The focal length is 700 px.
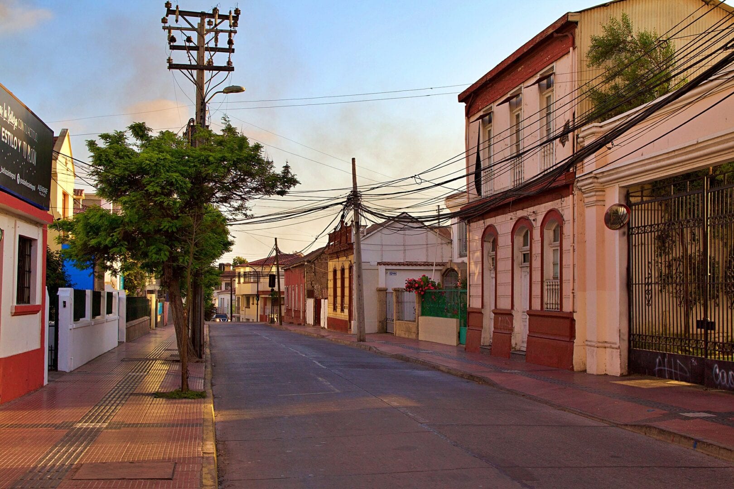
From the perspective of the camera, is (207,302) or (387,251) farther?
(207,302)

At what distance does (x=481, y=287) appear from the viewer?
2233cm

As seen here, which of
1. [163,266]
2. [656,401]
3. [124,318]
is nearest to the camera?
[656,401]

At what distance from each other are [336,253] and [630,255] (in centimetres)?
2965

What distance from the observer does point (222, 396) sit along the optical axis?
13273mm

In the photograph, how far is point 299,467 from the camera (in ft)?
24.9

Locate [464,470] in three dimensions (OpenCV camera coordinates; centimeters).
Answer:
(102, 238, 738)

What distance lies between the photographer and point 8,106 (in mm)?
11211

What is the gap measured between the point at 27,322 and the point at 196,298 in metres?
8.40

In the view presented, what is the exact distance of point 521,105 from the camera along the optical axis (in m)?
19.7

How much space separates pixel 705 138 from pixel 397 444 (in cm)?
798

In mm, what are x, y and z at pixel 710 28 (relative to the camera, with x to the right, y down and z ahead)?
(9011, -5668, 18469)

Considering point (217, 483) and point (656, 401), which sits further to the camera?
point (656, 401)

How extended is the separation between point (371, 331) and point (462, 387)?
72.1ft

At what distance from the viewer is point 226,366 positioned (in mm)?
19516

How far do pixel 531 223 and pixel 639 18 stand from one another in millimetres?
5806

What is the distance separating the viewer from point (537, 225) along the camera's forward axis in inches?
736

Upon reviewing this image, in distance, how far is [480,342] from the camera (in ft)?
73.2

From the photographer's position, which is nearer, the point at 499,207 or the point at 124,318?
the point at 499,207

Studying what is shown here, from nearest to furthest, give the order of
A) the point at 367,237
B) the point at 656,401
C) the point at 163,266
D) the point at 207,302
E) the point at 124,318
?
the point at 656,401
the point at 163,266
the point at 124,318
the point at 367,237
the point at 207,302

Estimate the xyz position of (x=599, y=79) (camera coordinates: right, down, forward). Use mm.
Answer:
(5550, -3951, 16781)

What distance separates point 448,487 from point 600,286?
10047 mm

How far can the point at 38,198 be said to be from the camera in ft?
42.3
